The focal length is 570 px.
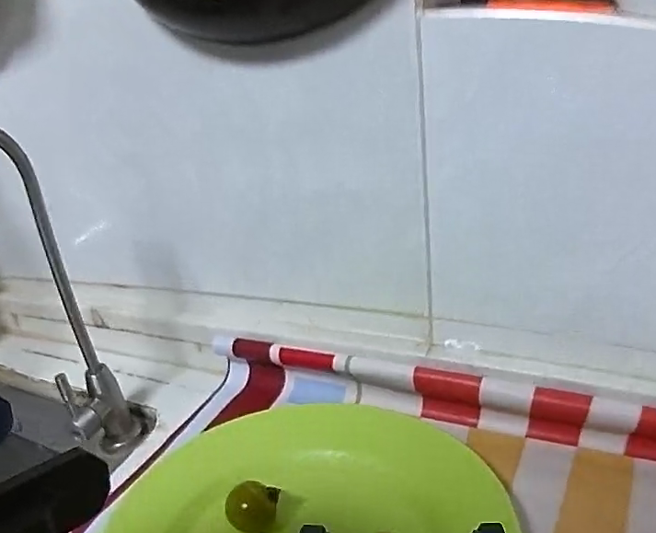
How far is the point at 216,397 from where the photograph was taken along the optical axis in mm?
408

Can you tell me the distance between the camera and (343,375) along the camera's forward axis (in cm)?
36.6

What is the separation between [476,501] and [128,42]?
370 mm

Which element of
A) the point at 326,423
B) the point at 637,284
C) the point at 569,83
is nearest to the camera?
the point at 569,83

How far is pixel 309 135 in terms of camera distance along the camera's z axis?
0.337 metres

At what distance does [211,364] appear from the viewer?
43.8 centimetres

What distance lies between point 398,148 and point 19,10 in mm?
351

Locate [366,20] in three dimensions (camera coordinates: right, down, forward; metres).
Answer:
(0.017, -0.136, 0.291)

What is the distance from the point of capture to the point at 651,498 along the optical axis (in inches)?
10.21

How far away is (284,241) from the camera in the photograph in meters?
0.378

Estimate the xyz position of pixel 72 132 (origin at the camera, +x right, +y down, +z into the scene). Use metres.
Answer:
(-0.210, -0.118, 0.426)

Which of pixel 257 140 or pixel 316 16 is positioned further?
pixel 257 140

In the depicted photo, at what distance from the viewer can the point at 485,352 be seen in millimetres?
341

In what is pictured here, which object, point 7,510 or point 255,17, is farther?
point 255,17

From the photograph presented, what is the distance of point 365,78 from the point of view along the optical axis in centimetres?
30.6

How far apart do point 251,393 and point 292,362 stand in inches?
1.90

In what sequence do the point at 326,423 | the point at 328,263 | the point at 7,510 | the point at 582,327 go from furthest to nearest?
the point at 328,263, the point at 326,423, the point at 582,327, the point at 7,510

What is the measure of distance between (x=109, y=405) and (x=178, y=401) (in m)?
0.054

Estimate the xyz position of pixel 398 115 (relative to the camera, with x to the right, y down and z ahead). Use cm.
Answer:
(3.7, -8.5, 30.6)

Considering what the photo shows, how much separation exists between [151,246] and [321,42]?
0.217 metres

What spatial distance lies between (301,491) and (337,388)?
0.291ft

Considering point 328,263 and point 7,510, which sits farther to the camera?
point 328,263

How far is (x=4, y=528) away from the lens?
0.311 ft
